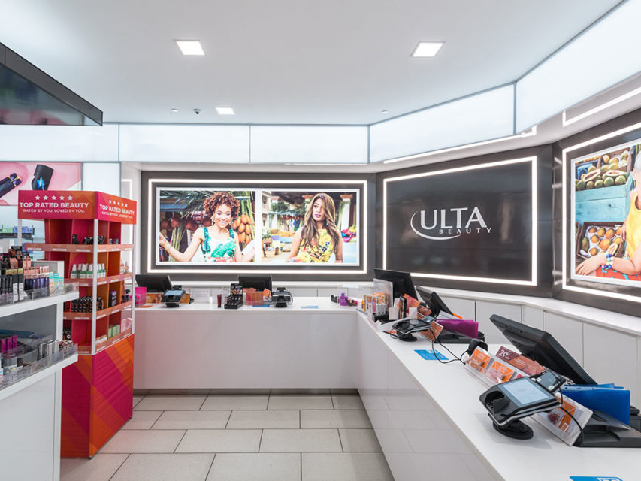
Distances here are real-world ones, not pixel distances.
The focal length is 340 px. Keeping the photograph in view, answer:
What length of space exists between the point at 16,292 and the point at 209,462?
183cm

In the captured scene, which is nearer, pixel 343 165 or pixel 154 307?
pixel 154 307

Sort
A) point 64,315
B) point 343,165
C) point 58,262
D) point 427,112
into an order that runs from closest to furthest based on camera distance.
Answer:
point 58,262
point 64,315
point 427,112
point 343,165

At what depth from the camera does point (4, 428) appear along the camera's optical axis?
155 cm

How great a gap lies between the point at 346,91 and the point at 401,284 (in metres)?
2.49

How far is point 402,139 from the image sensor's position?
5.06 m

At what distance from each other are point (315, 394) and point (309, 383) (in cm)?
16

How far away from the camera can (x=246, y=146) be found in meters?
5.28

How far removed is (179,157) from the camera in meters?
5.21

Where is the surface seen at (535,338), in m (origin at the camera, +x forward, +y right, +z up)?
(1.48, 0.90, -0.41)

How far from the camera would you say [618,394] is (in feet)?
4.46

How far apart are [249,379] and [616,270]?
405 cm

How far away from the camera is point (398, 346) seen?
2.39 meters

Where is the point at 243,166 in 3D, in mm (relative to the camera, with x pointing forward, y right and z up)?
(5727, -1353, 1280)

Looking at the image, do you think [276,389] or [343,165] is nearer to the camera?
[276,389]

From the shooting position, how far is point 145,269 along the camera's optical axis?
19.4 ft

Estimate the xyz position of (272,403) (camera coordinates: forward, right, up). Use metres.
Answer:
(3.49, -0.51, -1.71)

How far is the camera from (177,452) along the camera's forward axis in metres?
2.64

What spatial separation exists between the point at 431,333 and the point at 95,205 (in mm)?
2841

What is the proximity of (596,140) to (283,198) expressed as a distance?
14.3 ft

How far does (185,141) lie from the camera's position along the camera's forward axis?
17.1ft

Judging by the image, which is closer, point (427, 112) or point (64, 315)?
point (64, 315)

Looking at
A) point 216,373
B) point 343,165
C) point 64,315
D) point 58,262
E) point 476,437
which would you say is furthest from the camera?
point 343,165
